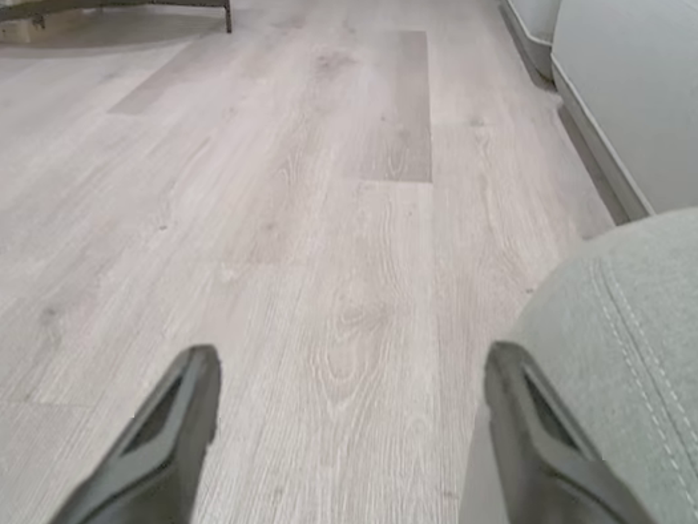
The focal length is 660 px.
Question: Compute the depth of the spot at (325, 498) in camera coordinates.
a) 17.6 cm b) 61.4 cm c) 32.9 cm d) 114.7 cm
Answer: b) 61.4 cm

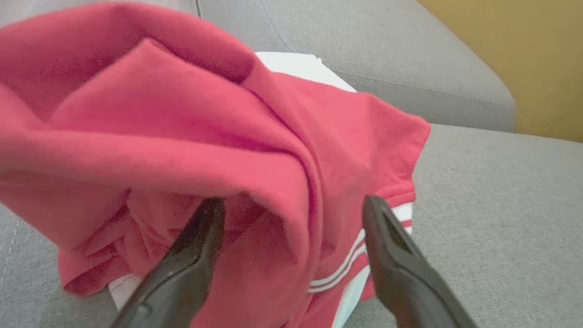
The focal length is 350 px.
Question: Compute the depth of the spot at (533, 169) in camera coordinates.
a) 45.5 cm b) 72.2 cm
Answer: a) 45.5 cm

